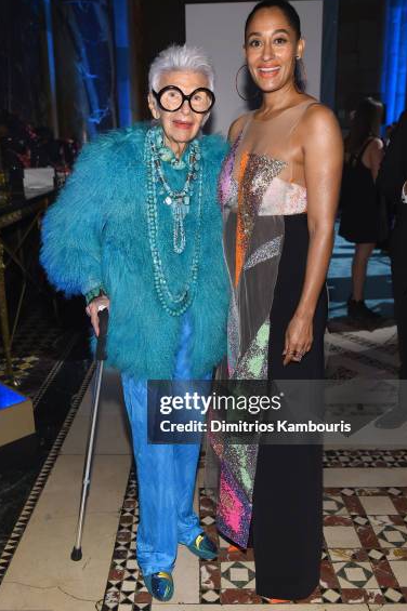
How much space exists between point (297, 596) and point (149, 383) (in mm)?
915

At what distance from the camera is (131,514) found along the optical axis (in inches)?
97.3

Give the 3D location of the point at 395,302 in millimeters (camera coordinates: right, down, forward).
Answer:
(1015, -17, 2991)

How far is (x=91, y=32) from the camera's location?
1003 cm

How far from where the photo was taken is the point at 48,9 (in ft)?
28.9

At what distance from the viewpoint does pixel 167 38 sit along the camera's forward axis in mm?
9239

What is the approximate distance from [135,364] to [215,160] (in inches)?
28.5

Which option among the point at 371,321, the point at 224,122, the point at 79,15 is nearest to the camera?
the point at 224,122

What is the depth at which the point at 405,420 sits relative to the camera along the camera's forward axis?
10.5 feet

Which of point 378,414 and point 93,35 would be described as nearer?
point 378,414

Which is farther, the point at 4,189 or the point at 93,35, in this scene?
the point at 93,35

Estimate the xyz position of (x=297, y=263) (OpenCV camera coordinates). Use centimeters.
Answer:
(29, -13, 173)

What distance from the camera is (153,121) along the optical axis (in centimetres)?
182

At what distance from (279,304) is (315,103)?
61 centimetres

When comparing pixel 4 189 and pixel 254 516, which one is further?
pixel 4 189

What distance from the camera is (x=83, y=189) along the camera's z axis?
5.69 ft

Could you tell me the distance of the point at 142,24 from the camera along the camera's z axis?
32.4 feet

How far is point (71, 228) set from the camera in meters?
1.78

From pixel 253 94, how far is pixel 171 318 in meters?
1.24

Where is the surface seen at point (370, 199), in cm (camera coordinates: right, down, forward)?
(151, -96, 509)

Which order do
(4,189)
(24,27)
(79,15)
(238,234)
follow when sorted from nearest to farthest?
1. (238,234)
2. (4,189)
3. (24,27)
4. (79,15)

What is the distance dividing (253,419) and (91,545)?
90 cm

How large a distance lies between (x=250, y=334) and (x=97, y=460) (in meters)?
1.43
